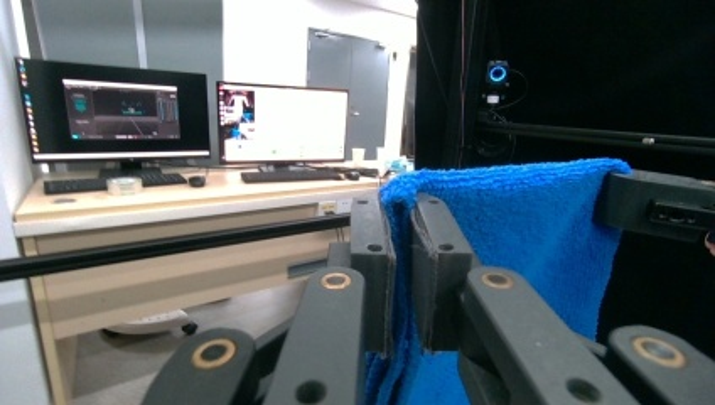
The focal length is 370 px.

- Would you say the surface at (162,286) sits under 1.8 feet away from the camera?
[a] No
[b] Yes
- [a]
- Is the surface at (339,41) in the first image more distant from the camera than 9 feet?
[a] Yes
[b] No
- [a]
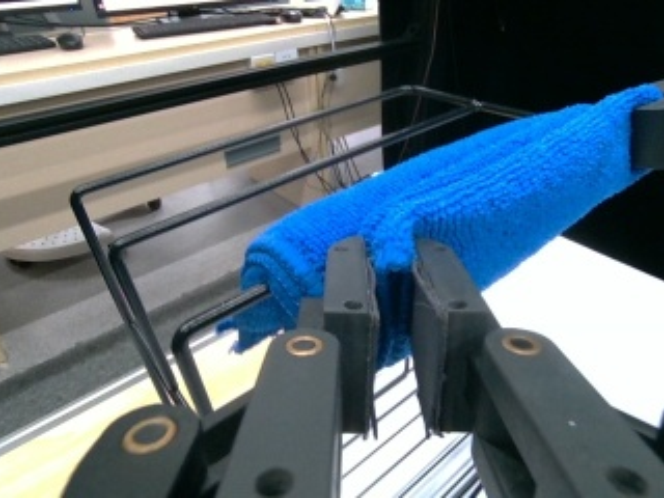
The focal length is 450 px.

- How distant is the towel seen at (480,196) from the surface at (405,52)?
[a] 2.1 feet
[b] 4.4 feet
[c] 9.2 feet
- [b]
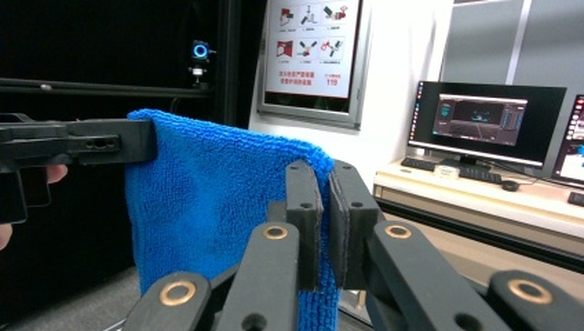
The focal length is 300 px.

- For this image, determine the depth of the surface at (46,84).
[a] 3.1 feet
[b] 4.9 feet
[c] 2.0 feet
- [a]
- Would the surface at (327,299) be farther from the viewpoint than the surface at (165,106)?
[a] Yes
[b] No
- [b]
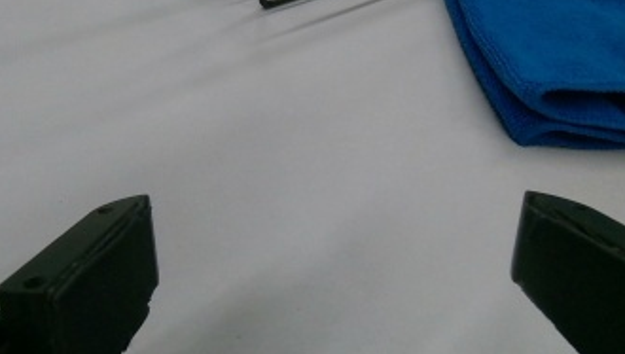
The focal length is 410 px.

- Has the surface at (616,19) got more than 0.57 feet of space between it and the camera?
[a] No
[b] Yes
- [b]
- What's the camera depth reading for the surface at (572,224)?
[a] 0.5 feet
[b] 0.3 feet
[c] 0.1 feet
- [b]
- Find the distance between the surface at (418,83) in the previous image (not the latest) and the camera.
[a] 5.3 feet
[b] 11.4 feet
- [a]
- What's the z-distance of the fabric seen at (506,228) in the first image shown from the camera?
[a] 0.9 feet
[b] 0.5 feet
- [b]
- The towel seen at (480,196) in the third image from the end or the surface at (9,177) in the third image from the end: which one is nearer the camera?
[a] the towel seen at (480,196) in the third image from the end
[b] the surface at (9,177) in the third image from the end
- [a]
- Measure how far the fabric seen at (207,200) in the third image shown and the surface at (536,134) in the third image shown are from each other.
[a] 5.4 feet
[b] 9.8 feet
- [a]
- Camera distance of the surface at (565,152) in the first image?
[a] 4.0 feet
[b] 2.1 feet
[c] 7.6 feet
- [a]
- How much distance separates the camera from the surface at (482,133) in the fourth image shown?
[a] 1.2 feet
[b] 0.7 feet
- [b]
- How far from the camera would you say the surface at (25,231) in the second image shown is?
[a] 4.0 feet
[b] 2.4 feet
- [a]
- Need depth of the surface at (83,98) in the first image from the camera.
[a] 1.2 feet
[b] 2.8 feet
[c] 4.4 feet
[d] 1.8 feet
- [c]
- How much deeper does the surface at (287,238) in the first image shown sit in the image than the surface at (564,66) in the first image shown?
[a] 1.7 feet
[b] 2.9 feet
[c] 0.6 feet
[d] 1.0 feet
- [d]
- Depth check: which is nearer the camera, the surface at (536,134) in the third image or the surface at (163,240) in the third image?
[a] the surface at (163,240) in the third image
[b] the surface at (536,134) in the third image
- [a]
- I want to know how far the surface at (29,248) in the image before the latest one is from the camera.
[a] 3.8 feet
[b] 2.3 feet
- [a]
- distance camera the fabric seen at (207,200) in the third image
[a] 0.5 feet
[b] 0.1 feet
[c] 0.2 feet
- [a]
